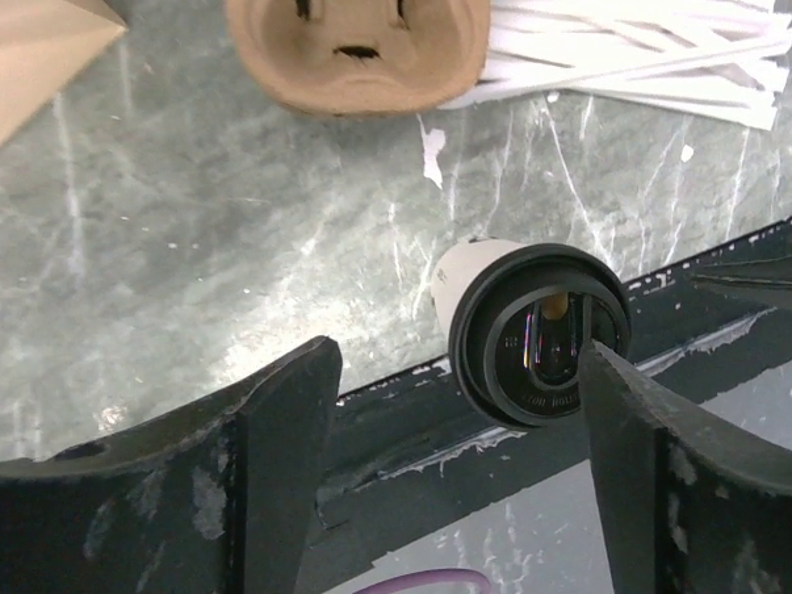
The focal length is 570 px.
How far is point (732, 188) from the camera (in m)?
0.405
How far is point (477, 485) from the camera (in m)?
0.391
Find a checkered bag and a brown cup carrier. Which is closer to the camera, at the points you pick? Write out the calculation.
Checkered bag: at (20, 25), depth ≈ 21.3 cm
Brown cup carrier: at (360, 36), depth ≈ 26.7 cm
Compare the depths: 21.3 < 26.7
Closer to the camera: checkered bag
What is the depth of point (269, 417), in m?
0.101
